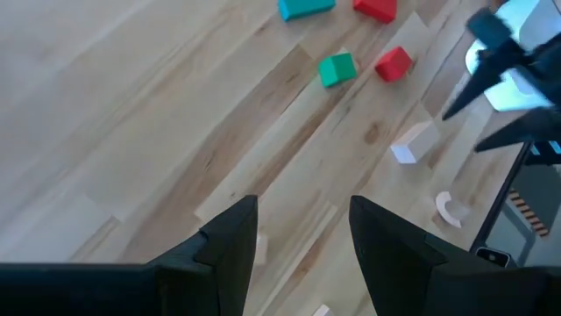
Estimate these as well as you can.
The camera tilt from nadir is 21°.
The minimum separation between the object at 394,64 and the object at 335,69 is 2.2 inches.
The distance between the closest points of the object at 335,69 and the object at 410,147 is 4.2 inches.
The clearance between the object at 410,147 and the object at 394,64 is 2.7 inches.
